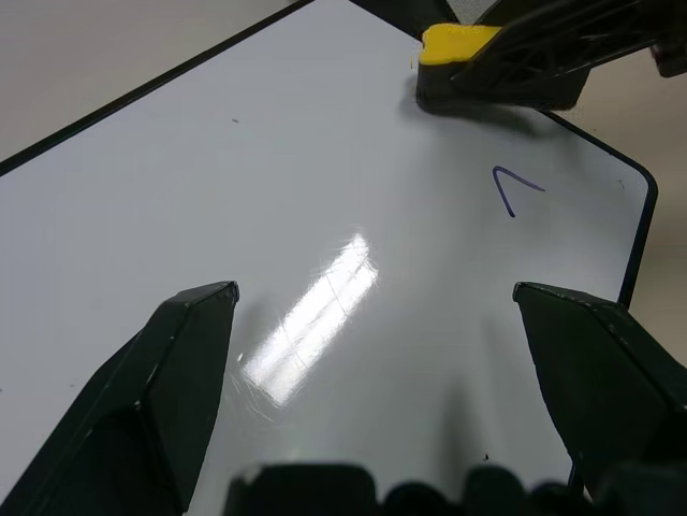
Operator: I'm wondering how far the spot at pixel column 447, row 98 is from the spot at pixel column 291, row 315. Measure in mm. Roughly is fine. Digits only.
Robot: 114
Operator: Is it the spot at pixel column 500, row 200 or the spot at pixel column 281, row 323 that's farther from the camera?
Robot: spot at pixel column 500, row 200
Operator: Is the spot at pixel column 236, row 227 further away from the camera than the spot at pixel column 440, row 41?
Robot: No.
Operator: What's the camera depth reading for the spot at pixel column 291, row 315? Measure in mm. Roughly is fine. Digits only.
Robot: 126
Operator: camera to the spot at pixel column 447, row 98 distance pls
Measure in mm. Roughly is fine. Digits only.
Robot: 176
Operator: For this image, is the spot at pixel column 468, row 160 less than 300 mm away from the camera?
Robot: Yes.
